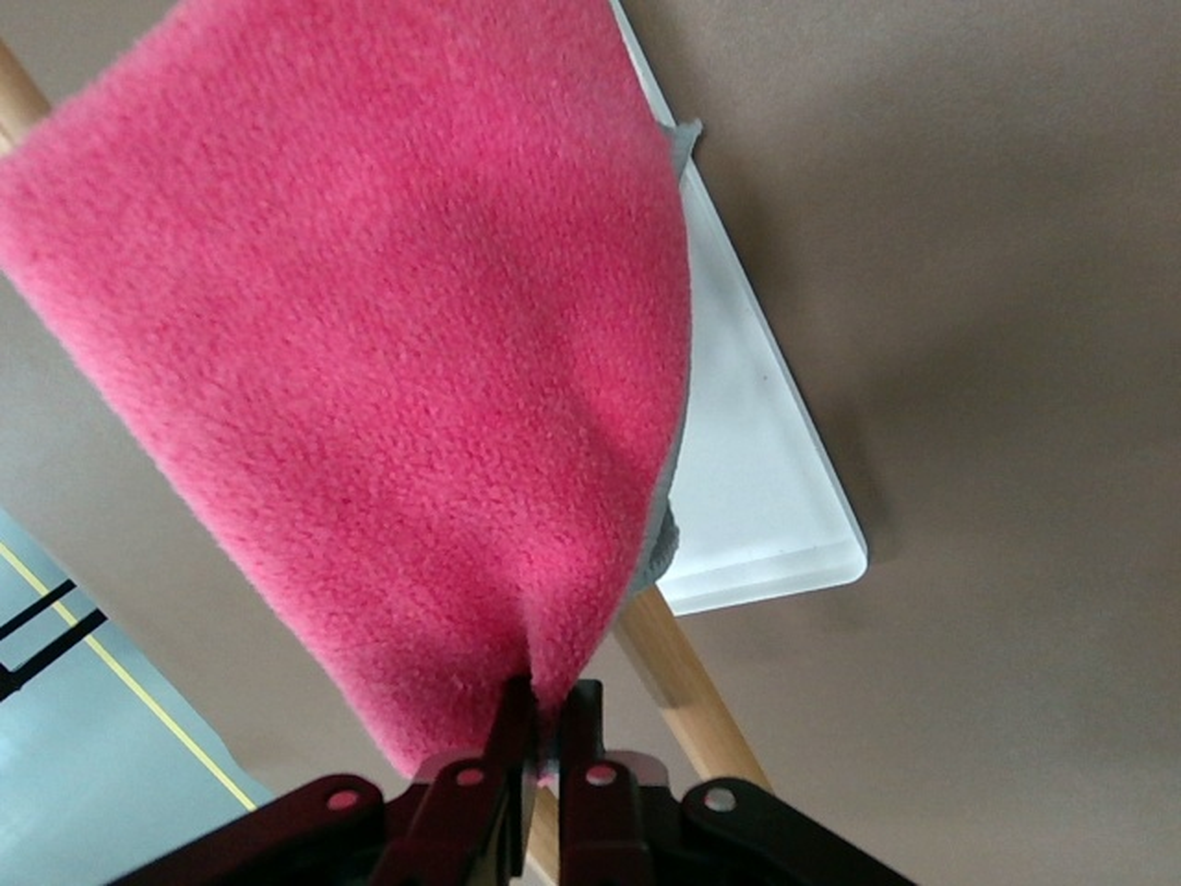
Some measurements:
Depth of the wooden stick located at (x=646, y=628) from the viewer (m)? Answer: Depth: 0.160 m.
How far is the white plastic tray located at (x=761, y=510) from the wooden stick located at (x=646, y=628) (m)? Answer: Around 0.105 m, point to point.
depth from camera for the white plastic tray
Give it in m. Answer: It's 0.252 m away.
